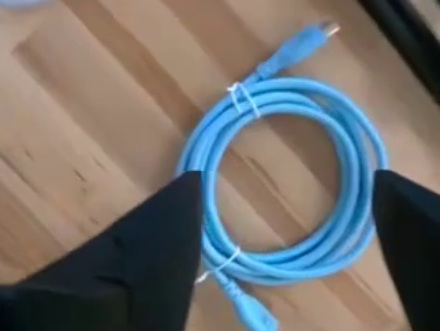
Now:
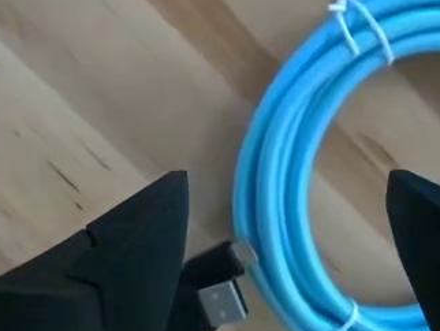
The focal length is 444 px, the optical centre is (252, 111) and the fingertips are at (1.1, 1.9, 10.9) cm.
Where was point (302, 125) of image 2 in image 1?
[212, 148]
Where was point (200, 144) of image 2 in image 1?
[157, 156]
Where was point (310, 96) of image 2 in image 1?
[217, 133]
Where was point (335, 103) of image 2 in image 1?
[228, 137]
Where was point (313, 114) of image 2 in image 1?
[218, 142]
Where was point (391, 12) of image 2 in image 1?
[260, 92]
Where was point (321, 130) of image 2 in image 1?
[222, 151]
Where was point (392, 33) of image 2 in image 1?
[260, 102]
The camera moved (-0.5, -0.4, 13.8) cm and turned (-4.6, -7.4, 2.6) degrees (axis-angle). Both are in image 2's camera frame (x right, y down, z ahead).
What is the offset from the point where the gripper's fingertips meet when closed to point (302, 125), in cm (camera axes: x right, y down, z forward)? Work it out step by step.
Match in image 1: (212, 148)
Lens distortion: small
Corrected for the turn = (212, 148) rotated by (4.6, 7.4, -2.6) degrees = (270, 113)
Parallax in x = 270 - 302 = -32 px
Pixels from centre = 270 - 252 = 18 px
Depth = (focal length * move right - pixels from centre * move ahead) / parallax = (444 * (-0.5) - 18 * 13.8) / (-32) = (-222 - 248.4) / (-32) = -470.4 / (-32) = 14.7 cm
Right of the camera = (x - centre x) * depth / focal length = (302 - 252) * 14.7 / 444 = 1.7 cm
Down from the camera = (y - centre y) * depth / focal length = (125 - 111) * 14.7 / 444 = 0.5 cm
Offset = (right, down, depth) - fingertips = (1.7, 0.5, 14.7) - (1.1, 1.9, 10.9) = (0.6, -1.4, 3.8) cm
If I closed now, would that point be between the fingertips? no
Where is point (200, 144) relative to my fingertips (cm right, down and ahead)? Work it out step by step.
Match in image 1: (157, 156)
Lens distortion: small, but the shift is too small to rely on once the turn is undone
Depth: about 16.3 cm
Right of the camera = (x - centre x) * depth / focal length = (200 - 252) * 16.3 / 444 = -1.9 cm
Down from the camera = (y - centre y) * depth / focal length = (144 - 111) * 16.3 / 444 = 1.2 cm
Offset = (right, down, depth) - fingertips = (-1.9, 1.2, 16.3) - (1.1, 1.9, 10.9) = (-3.0, -0.7, 5.4) cm
If I closed now, would that point be between the fingertips? no
